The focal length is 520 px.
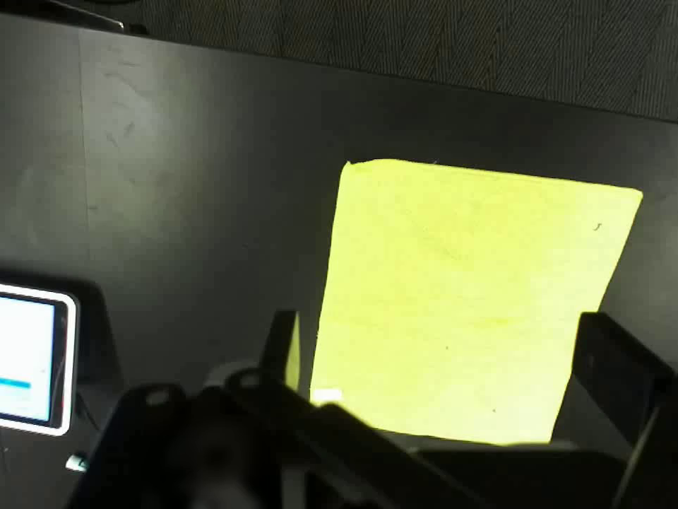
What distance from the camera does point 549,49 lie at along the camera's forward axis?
44.77 inches

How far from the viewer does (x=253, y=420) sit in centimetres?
10.4

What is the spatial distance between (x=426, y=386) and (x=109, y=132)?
49.6cm

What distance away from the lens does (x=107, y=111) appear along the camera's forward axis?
0.592m

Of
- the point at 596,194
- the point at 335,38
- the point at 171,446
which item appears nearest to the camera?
the point at 171,446

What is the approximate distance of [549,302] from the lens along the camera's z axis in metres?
0.599

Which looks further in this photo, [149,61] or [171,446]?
[149,61]

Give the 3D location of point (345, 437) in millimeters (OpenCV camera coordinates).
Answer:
(1, 32, 90)

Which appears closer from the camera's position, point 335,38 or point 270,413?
point 270,413

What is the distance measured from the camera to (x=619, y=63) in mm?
1128

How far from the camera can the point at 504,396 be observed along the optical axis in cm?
65.9

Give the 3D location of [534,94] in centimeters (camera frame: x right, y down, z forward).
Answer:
(44.2, -36.1, 117.2)

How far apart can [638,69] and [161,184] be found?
1.051 metres

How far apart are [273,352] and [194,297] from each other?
0.568m

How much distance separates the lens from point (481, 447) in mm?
691

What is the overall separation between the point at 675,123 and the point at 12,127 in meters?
0.727

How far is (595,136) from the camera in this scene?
52.2 cm

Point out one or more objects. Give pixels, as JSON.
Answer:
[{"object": "small white tag", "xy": [328, 396]}]
